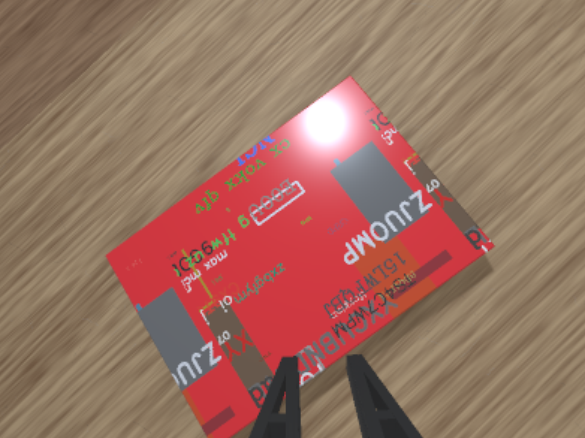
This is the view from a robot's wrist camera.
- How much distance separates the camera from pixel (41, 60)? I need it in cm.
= 60
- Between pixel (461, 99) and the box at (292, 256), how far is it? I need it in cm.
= 15
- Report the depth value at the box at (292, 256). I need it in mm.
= 239
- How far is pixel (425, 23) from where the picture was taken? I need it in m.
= 0.27
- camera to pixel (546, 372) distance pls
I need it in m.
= 0.23
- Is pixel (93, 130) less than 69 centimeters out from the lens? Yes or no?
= Yes.
